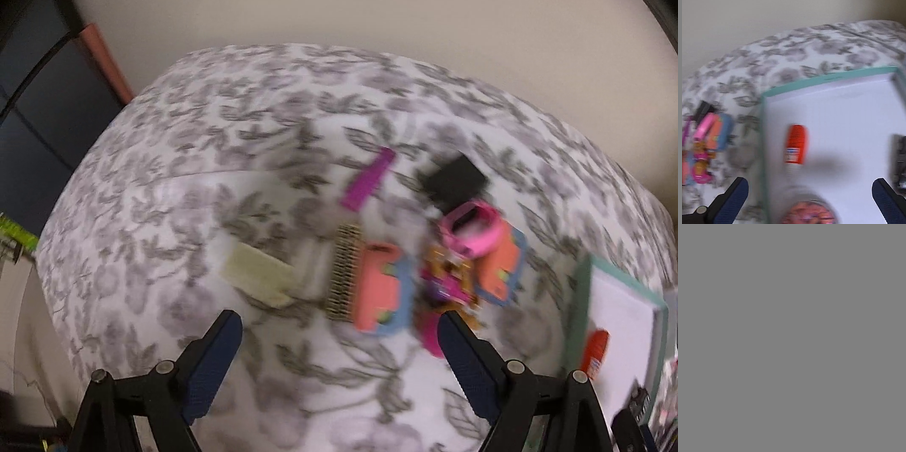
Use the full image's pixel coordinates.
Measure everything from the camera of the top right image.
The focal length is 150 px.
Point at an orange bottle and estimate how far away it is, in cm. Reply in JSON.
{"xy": [796, 144], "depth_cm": 18.7}
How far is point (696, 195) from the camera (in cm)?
21.0
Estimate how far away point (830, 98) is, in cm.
22.9
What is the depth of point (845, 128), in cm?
20.4
